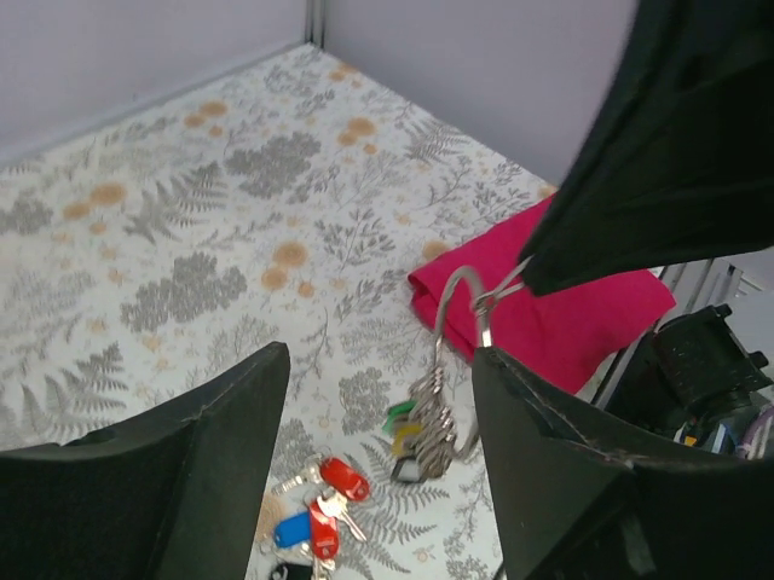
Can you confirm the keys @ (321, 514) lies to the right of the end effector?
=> nope
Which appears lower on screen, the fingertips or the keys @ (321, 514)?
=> the keys @ (321, 514)
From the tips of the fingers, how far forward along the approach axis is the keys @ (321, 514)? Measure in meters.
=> 0.030m
